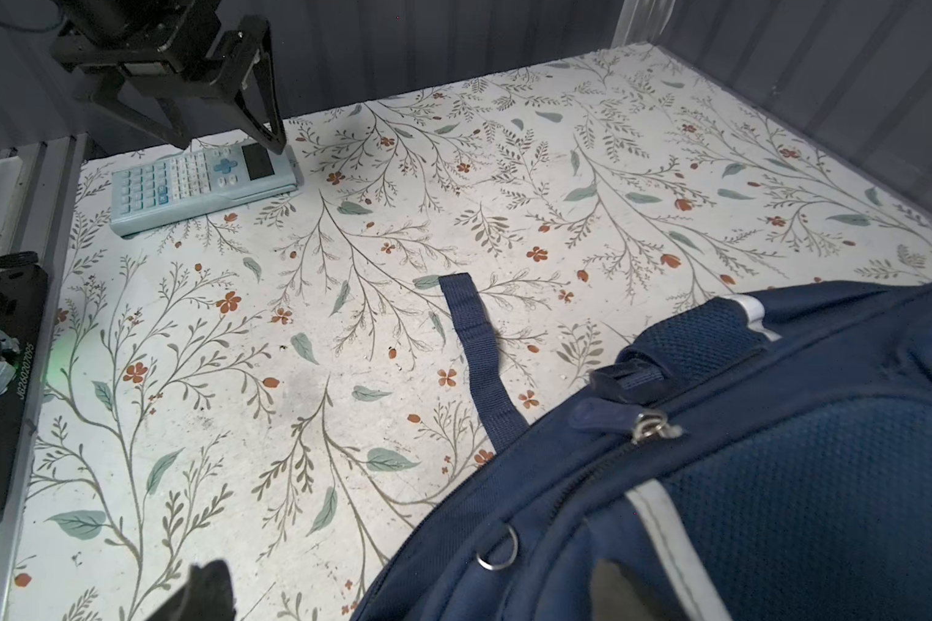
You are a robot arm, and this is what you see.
### Which side border of the image, right or left, has less space between it and the student bag at [802, 499]?
right

### Suppose the student bag at [802, 499] and a cup placed at the exact middle of the image trade positions. Which way does the cup travel, right or left?
right

